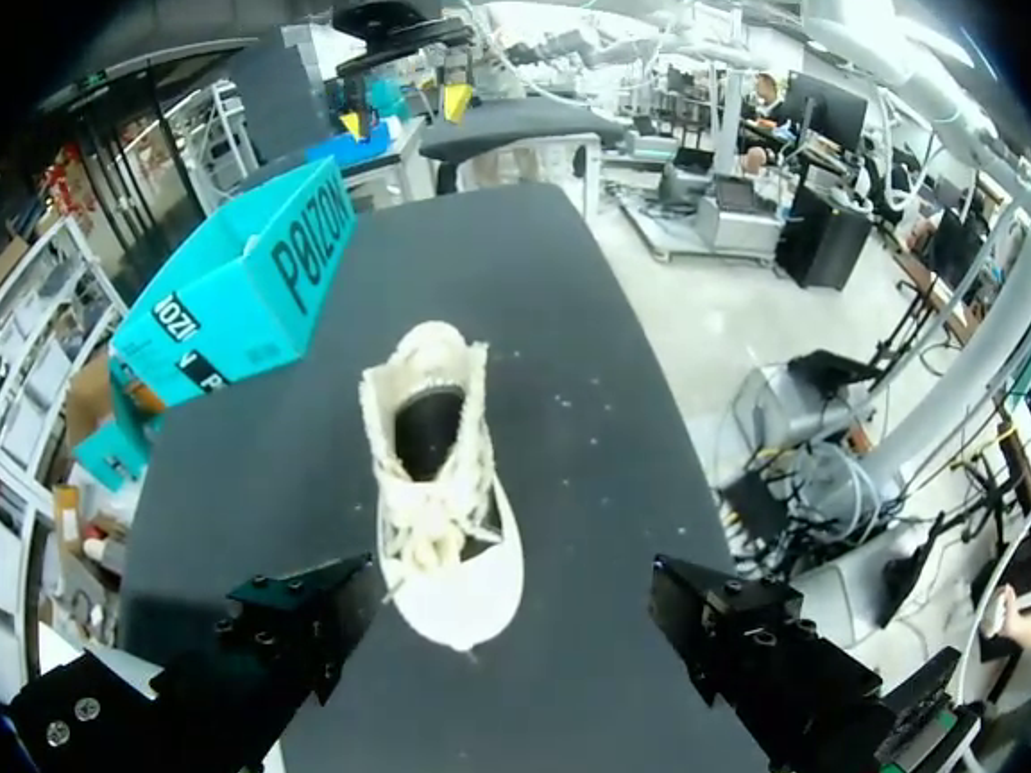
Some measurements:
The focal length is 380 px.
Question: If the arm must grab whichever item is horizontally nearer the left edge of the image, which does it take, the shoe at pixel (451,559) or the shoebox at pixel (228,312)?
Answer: the shoebox

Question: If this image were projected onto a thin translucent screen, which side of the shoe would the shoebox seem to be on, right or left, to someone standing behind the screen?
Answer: right

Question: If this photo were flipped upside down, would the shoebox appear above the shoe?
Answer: no

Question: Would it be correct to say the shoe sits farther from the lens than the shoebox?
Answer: no

